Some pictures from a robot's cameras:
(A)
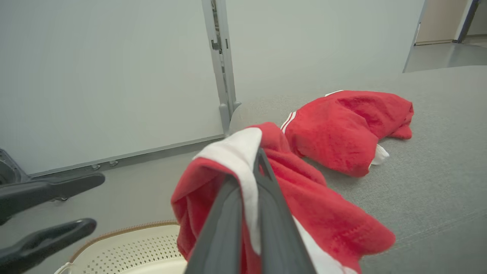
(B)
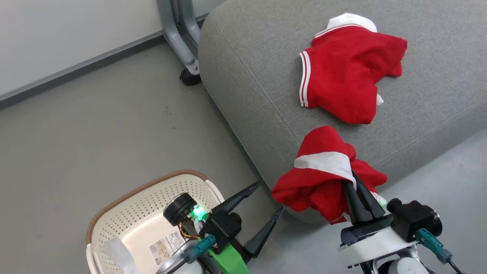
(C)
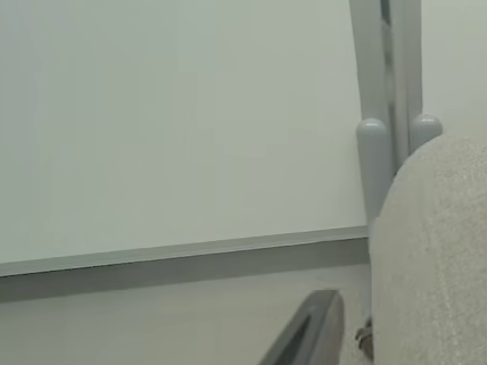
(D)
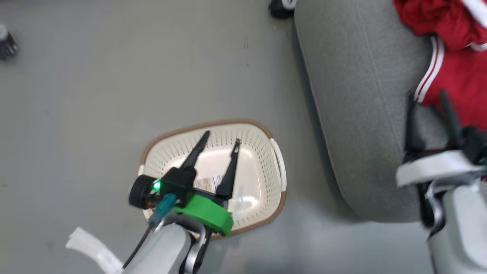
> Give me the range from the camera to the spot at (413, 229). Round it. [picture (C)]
35 centimetres
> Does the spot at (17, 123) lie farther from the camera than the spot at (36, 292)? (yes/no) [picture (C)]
no
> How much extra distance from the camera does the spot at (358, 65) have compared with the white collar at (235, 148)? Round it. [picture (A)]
81 centimetres
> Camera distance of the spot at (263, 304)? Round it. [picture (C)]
79 centimetres
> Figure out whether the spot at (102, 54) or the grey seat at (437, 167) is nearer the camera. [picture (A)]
the grey seat at (437, 167)
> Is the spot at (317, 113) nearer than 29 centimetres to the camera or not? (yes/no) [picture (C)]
no
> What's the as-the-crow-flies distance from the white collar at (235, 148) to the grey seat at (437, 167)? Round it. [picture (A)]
34 centimetres
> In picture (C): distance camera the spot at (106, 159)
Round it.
78 centimetres
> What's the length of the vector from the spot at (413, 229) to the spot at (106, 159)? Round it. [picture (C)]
51 centimetres
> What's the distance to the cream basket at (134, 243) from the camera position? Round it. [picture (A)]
47 centimetres
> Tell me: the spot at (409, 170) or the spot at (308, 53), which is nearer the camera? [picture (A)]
the spot at (409, 170)
